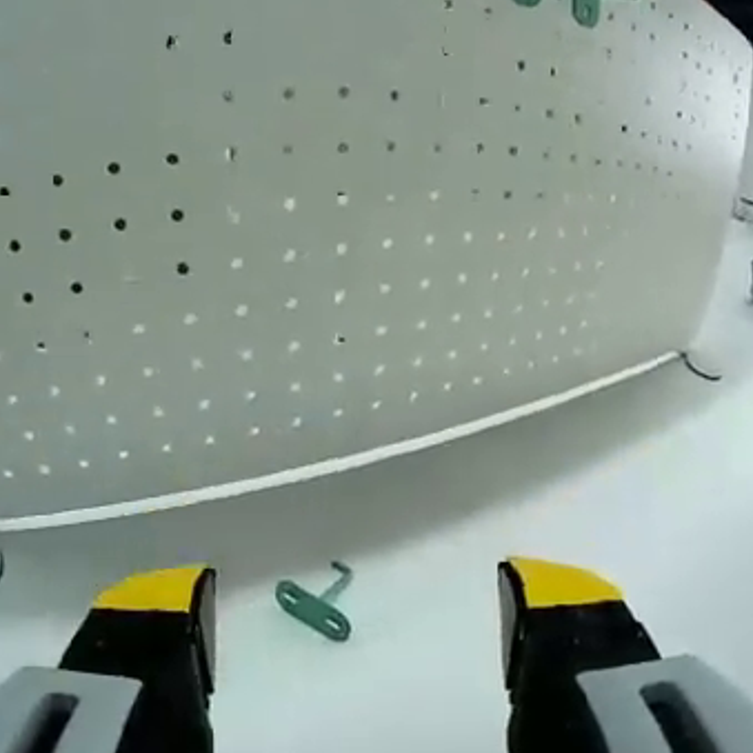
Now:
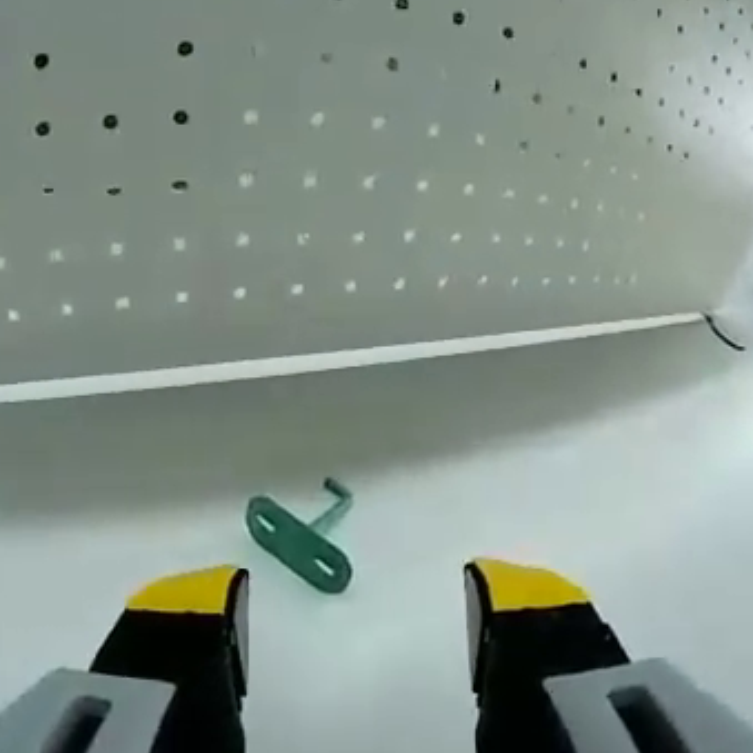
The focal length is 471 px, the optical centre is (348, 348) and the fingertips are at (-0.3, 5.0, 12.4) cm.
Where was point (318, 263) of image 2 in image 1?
[310, 364]
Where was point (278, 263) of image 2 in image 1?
[278, 369]
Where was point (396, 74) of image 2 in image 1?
[348, 204]
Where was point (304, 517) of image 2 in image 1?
[316, 591]
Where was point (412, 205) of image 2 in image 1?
[380, 305]
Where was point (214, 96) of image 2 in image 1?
[206, 250]
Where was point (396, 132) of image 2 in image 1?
[357, 251]
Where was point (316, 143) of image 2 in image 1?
[292, 273]
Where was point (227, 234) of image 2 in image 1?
[233, 352]
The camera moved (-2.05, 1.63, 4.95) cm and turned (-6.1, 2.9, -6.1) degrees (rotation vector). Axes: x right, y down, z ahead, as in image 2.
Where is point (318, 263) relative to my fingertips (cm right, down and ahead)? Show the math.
In image 1: (310, 364)
Lens distortion: small
With the camera's turn undone = (310, 364) rotated by (6.1, -2.9, 6.1) degrees = (287, 308)
Shift in y = 308 - 263 = 45 px
Pixels from centre = 308 - 348 = -40 px
Depth = (focal length * move down - pixels from centre * move ahead) / shift = (471 * 1.63 - (-40) * 4.95) / 45 = (767.73 - (-198)) / 45 = 965.73 / 45 = 21.5 cm
Right of the camera = (x - centre x) * depth / focal length = (318 - 348) * 21.5 / 471 = -1.4 cm
Down from the camera = (y - centre y) * depth / focal length = (263 - 348) * 21.5 / 471 = -3.9 cm
From the fingertips = (right, down, depth) - fingertips = (-1.4, -3.9, 21.5) - (-0.3, 5.0, 12.4) = (-1.1, -8.9, 9.1) cm
Would closing now pinch that exact spot? no
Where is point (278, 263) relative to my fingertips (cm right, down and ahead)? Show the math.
In image 1: (278, 369)
Lens distortion: small
With the camera's turn undone = (278, 369) rotated by (6.1, -2.9, 6.1) degrees = (254, 310)
Shift in y = 310 - 263 = 47 px
Pixels from centre = 310 - 348 = -38 px
Depth = (focal length * move down - pixels from centre * move ahead) / shift = (471 * 1.63 - (-38) * 4.95) / 47 = (767.73 - (-188.1)) / 47 = 955.83 / 47 = 20.3 cm
Right of the camera = (x - centre x) * depth / focal length = (278 - 348) * 20.3 / 471 = -3.0 cm
Down from the camera = (y - centre y) * depth / focal length = (263 - 348) * 20.3 / 471 = -3.7 cm
From the fingertips = (right, down, depth) - fingertips = (-3.0, -3.7, 20.3) - (-0.3, 5.0, 12.4) = (-2.7, -8.7, 7.9) cm
Would closing now pinch that exact spot? no
